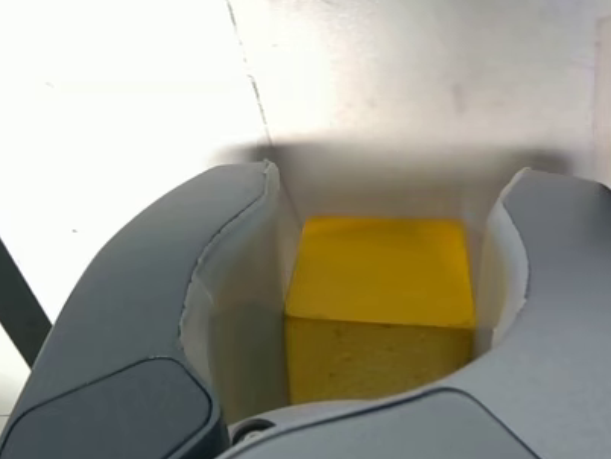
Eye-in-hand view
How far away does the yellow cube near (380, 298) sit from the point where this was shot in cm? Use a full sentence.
In camera coordinates, the yellow cube near (380, 298) has a depth of 12.5 cm.
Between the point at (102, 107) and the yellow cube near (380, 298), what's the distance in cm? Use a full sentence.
Measured in 3D, the distance from the point at (102, 107) to the yellow cube near (380, 298) is 8.4 cm.
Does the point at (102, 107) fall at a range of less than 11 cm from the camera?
no
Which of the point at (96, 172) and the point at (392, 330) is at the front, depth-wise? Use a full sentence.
Of the two, the point at (96, 172) and the point at (392, 330), the one nearest the camera is the point at (392, 330).
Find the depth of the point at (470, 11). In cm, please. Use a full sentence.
By my estimate, the point at (470, 11) is 12.4 cm from the camera.
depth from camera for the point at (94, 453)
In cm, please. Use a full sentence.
Relative to the camera, the point at (94, 453) sits at a depth of 6.5 cm.
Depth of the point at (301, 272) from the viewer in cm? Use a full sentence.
The distance from the camera to the point at (301, 272) comes out to 13.4 cm.
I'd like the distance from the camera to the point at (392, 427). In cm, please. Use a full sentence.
The depth at the point at (392, 427) is 6.1 cm.
